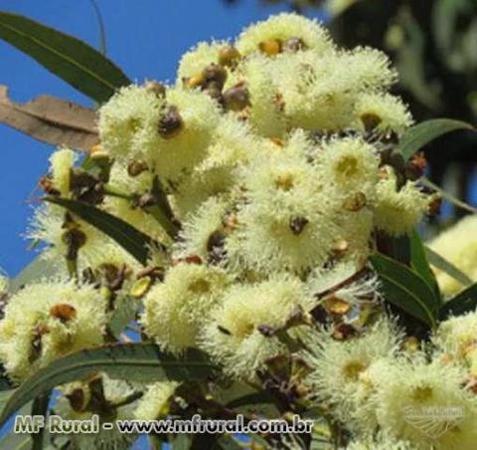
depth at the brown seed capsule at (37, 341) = 905 millimeters
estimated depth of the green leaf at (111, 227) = 936 millimeters
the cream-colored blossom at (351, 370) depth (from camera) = 857 millimeters
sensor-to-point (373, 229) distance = 915 millimeters
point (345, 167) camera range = 898 millimeters
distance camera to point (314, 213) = 890 millimeters
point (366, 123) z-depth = 945 millimeters
